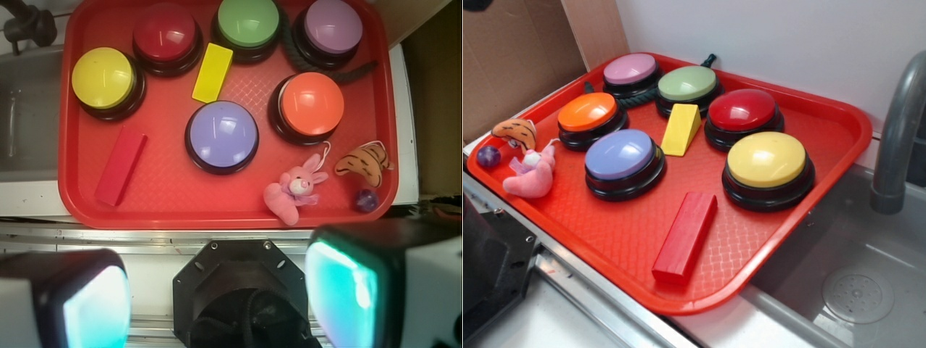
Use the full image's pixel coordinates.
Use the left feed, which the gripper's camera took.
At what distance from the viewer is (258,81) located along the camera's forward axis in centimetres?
30.5

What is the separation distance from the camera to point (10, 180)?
0.30 meters

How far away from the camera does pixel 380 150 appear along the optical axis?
0.29 metres

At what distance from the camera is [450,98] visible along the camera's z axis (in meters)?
0.28

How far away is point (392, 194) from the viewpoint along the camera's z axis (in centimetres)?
30.2

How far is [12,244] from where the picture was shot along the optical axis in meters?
0.29

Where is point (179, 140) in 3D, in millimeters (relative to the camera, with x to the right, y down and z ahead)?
(-50, -46, 298)

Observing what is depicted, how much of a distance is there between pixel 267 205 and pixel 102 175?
0.20 metres

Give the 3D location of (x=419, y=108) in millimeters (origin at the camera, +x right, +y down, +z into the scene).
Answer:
(288, -100, 320)

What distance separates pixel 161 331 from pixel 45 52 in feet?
1.31

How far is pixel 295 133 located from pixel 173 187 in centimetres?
16.2

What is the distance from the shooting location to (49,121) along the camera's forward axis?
0.30 m

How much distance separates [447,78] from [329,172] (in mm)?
206

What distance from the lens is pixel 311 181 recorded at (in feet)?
0.91
